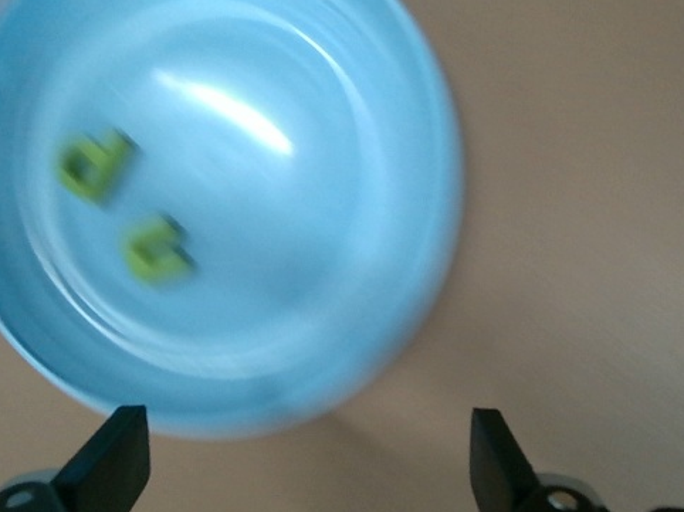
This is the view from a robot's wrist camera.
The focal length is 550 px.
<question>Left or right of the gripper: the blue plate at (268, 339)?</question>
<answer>left</answer>
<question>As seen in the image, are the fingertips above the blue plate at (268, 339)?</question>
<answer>no</answer>
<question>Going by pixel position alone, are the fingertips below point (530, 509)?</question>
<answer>no</answer>
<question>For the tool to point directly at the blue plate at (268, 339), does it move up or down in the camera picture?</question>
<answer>up</answer>
